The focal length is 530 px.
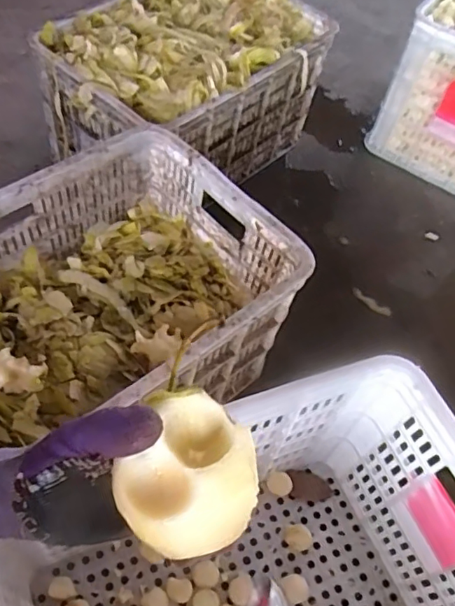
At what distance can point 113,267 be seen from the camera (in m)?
0.813

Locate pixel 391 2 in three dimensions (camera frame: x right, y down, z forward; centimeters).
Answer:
(50.4, -94.3, 180.2)

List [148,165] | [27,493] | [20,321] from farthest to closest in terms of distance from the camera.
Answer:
[148,165]
[20,321]
[27,493]

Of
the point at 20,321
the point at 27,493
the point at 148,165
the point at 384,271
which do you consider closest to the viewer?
the point at 27,493

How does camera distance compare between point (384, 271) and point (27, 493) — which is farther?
point (384, 271)

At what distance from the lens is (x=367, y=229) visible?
3.805ft

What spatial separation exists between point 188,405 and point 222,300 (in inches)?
22.19

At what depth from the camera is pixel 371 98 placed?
1452 millimetres

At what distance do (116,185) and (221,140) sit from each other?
0.889ft

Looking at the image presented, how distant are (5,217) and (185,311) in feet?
0.930

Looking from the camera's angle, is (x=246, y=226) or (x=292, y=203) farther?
(x=292, y=203)

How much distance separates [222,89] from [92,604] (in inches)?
32.74

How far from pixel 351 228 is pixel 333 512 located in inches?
23.74

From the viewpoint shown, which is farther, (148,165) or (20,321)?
(148,165)

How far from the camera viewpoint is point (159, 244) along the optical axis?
33.70 inches

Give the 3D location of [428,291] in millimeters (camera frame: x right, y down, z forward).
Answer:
(390, -18, 1095)

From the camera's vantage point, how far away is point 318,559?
2.478 feet

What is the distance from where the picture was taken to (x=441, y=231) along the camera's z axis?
1186mm

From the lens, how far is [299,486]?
0.816m

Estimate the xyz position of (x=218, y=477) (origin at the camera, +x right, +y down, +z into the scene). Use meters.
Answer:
(-0.006, 0.085, 0.251)

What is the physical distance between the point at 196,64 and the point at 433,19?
0.491m

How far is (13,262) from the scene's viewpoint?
0.780 m

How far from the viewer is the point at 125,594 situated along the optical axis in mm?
687
